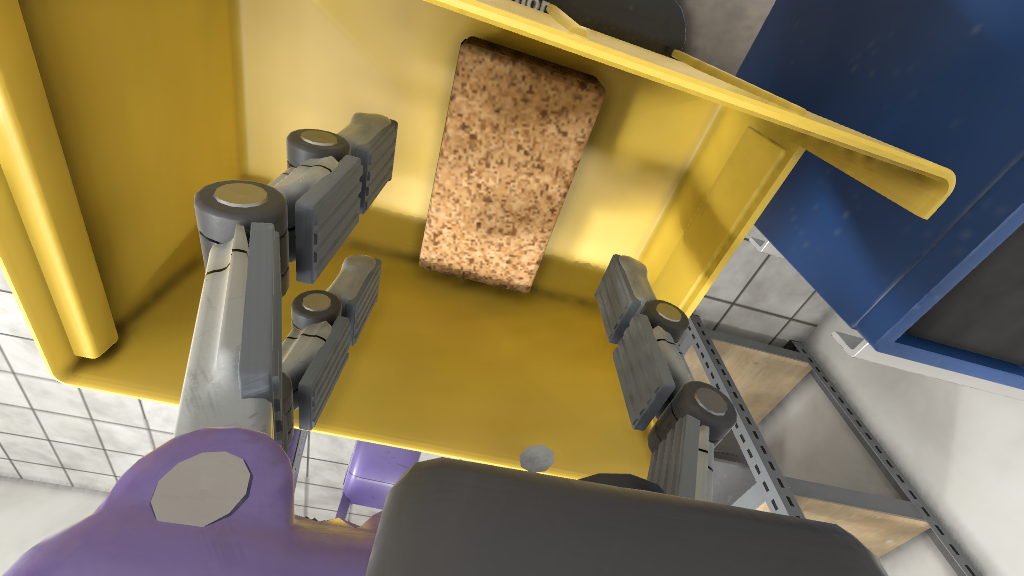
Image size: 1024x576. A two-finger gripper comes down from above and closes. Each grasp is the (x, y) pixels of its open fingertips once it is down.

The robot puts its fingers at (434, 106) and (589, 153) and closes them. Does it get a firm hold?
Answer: Yes

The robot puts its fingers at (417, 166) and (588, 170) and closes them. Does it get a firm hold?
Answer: No

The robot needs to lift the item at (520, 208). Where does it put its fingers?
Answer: [[425, 99], [592, 169]]

